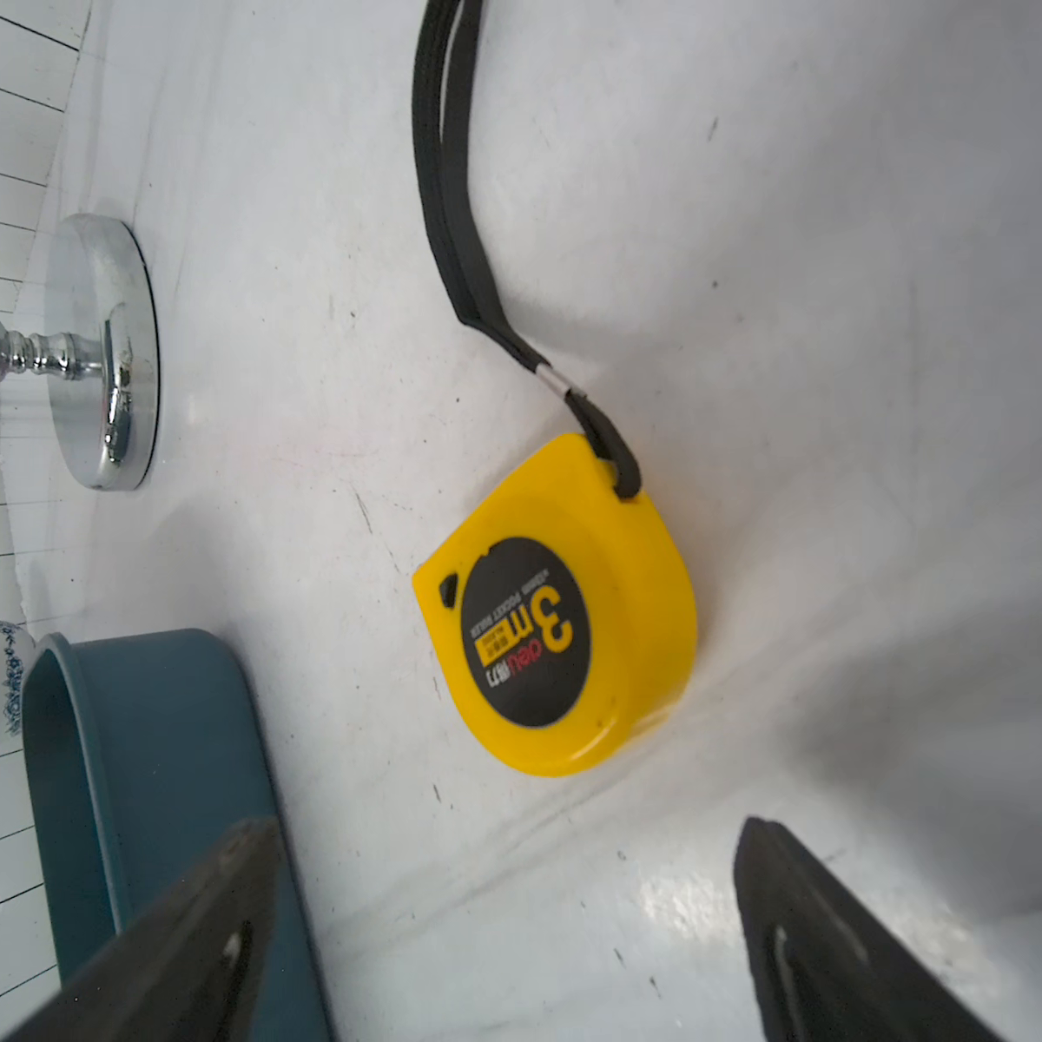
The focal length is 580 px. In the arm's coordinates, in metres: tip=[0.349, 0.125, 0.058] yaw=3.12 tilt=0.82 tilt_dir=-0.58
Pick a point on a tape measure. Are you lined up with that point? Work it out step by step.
Tape measure: pixel (556, 623)
Spot straight below the gripper: (648, 759)
Offset right in the picture ≈ -0.005 m
Offset up in the picture ≈ 0.032 m
Picture right, in the arm's axes = (cos(yaw), sin(yaw)) = (cos(3.12), sin(3.12)) = (-1.000, 0.022)
Picture up, in the arm's axes = (-sin(yaw), cos(yaw)) = (-0.022, -1.000)
Move = offset right × picture right + offset up × picture up = -0.005 × (-1.000, 0.022) + 0.032 × (-0.022, -1.000) = (0.004, -0.032) m
Goal = tip + move = (0.349, 0.125) + (0.004, -0.032) = (0.353, 0.093) m
Length of the move = √(0.004² + (-0.032)²) = 0.032 m
Lined up (within 0.02 m)? 0.032 ≥ 0.02, so no
